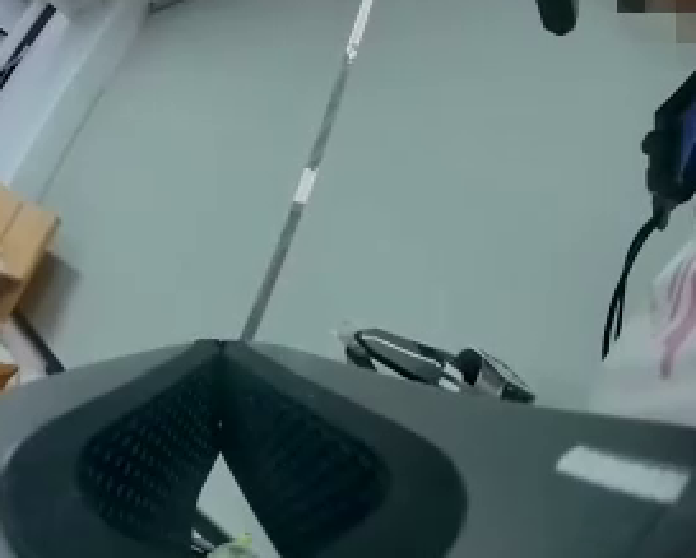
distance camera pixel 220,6 157.0 cm
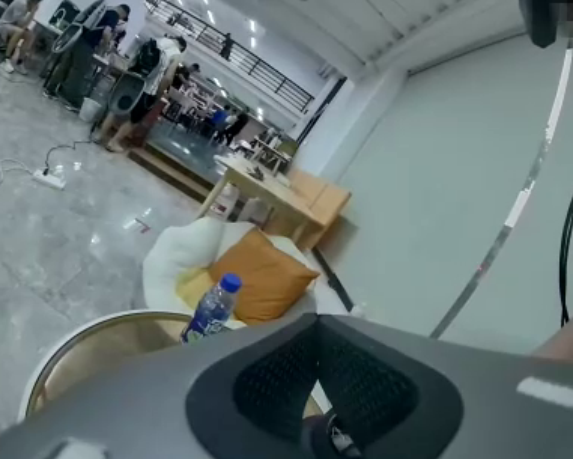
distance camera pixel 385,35 195.0 cm
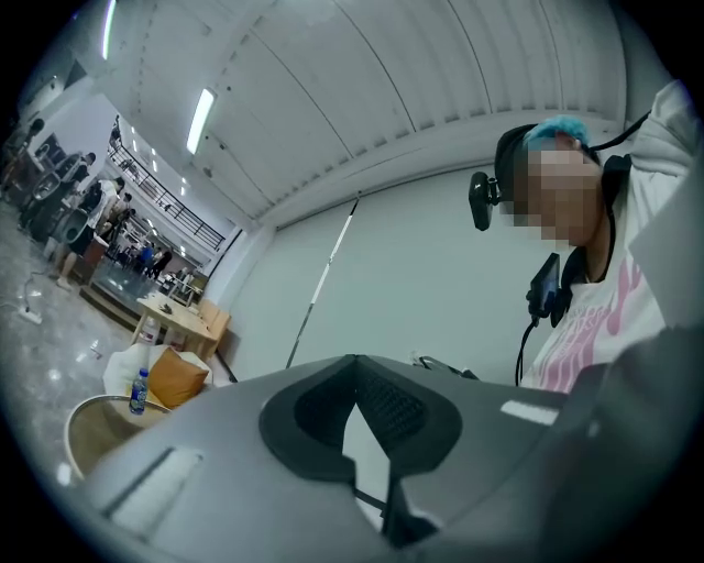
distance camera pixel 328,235 158.3 cm
